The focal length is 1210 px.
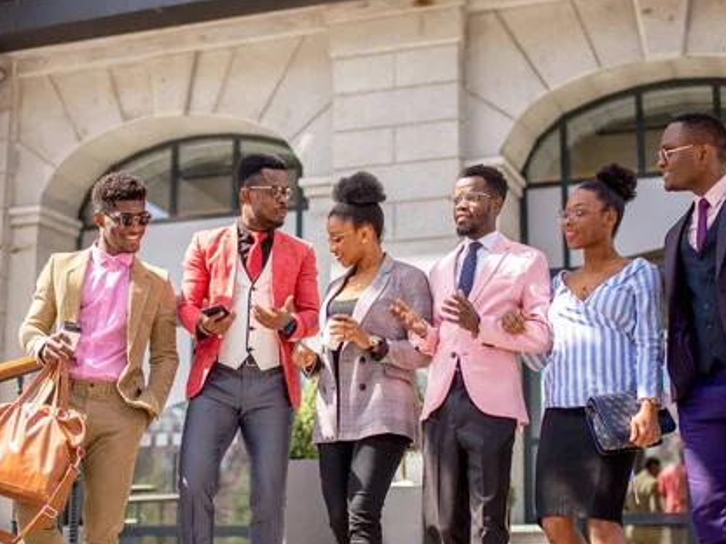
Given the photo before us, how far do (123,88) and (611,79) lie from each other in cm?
396

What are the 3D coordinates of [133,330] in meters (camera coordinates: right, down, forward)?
(-0.97, 0.25, 5.14)

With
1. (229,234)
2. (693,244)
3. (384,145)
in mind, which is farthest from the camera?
(384,145)

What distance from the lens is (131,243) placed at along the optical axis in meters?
5.25

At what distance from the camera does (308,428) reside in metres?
7.23

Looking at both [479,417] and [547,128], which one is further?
[547,128]

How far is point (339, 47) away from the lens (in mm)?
9172

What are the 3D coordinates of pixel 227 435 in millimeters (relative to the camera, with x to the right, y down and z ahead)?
(-571, 689, 5103)

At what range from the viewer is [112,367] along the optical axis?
5.09m

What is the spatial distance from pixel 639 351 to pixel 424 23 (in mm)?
4832

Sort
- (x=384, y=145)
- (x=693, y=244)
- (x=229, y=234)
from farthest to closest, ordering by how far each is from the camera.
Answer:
(x=384, y=145) → (x=229, y=234) → (x=693, y=244)

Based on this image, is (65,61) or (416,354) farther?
(65,61)

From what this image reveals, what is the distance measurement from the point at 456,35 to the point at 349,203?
13.4ft

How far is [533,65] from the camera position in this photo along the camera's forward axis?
8925 millimetres

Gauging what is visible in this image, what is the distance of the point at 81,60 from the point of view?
10104 mm

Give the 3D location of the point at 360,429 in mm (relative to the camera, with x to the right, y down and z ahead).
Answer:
(-10, 627, 4812)

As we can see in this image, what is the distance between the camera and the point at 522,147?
9.22 m

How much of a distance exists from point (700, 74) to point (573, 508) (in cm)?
511

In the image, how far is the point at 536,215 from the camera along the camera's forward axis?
9.29 m

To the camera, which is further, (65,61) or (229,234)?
(65,61)

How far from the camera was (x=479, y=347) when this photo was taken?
4.78 m

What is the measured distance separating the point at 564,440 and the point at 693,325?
69 cm

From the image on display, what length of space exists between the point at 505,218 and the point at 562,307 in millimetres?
4046
